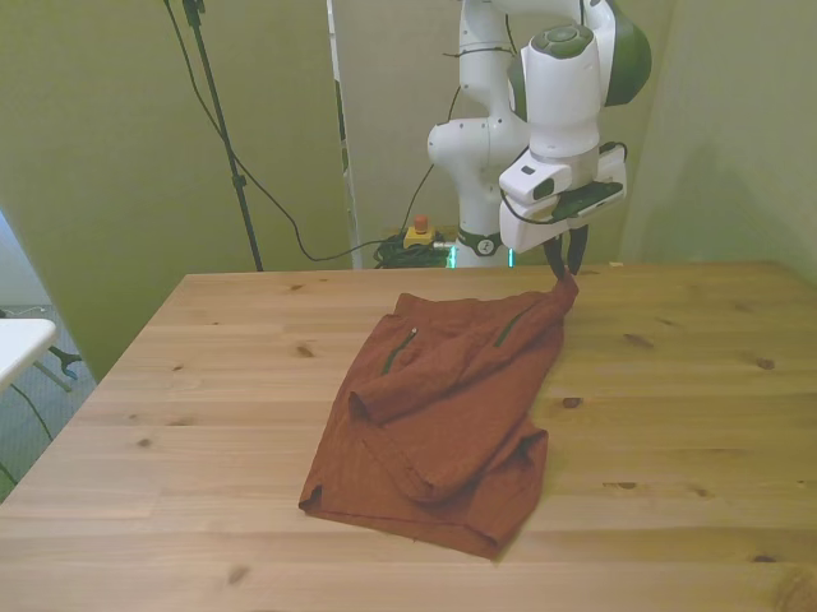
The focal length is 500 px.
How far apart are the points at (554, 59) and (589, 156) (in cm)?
12.6
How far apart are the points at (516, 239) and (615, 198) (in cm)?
17.1
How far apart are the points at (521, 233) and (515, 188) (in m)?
0.06
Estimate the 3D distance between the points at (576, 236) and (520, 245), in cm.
10.8
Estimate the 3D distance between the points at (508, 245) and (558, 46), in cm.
24.6
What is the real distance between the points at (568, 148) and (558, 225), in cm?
11.9
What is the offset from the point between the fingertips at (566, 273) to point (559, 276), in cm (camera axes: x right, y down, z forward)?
-1.3, 0.5, -1.2
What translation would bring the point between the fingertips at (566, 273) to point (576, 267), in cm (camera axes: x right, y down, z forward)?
1.1, -0.9, -1.4
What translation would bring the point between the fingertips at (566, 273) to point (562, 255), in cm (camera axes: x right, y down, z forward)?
-1.9, -2.4, -4.2
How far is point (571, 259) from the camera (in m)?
0.77
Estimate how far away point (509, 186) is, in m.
0.65
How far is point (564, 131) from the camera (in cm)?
59.6
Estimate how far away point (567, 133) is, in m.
0.60
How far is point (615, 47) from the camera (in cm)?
62.1
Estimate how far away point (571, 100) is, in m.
0.57
